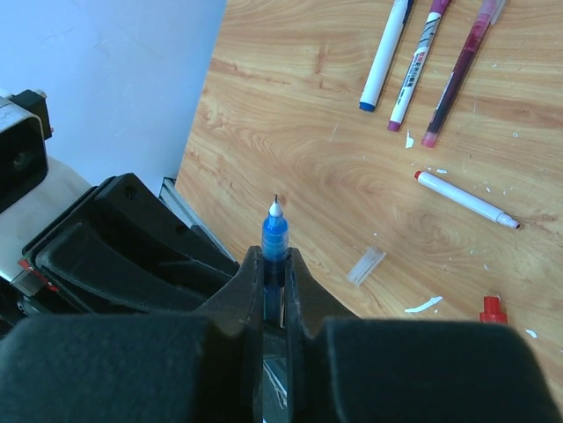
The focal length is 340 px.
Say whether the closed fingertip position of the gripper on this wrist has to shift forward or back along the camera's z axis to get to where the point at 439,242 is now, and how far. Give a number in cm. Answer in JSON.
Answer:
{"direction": "forward", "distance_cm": 11.5}

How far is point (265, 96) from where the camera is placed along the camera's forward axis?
483mm

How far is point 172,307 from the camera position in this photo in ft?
0.51

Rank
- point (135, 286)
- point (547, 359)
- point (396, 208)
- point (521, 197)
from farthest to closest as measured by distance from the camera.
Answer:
point (396, 208) > point (521, 197) > point (547, 359) > point (135, 286)

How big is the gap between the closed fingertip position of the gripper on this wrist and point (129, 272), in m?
0.06

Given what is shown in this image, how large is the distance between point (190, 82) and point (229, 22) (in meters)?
0.15

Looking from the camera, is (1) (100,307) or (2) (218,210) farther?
(2) (218,210)

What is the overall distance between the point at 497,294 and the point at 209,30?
67.0 cm

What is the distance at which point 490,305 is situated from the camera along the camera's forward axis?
8.78 inches

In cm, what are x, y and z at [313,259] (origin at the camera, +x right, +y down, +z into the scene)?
(3.7, 5.4, 36.9)

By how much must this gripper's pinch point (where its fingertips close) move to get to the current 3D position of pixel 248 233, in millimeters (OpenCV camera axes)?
(-36, 13, 324)

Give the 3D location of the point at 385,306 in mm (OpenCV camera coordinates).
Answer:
(92, 83, 294)

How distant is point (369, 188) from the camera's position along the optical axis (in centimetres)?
32.3

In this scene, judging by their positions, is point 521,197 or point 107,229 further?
point 521,197

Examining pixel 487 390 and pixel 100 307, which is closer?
pixel 487 390

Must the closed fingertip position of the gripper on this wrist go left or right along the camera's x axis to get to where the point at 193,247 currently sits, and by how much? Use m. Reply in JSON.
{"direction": "left", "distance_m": 0.038}

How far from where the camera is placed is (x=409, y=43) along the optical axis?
307mm

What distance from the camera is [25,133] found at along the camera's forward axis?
0.14 m

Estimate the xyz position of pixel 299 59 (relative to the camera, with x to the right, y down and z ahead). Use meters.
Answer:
(0.026, -0.189, 0.430)

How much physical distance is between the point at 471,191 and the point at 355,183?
110mm

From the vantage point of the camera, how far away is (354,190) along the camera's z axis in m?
0.34

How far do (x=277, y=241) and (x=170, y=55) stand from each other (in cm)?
65.4

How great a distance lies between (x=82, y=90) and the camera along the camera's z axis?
0.61 meters

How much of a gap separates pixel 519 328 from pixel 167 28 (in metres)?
0.69

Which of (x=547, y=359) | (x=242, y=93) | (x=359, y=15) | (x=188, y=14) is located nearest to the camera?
(x=547, y=359)

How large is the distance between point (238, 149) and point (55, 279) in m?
0.40

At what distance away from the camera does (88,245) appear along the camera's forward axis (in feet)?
0.49
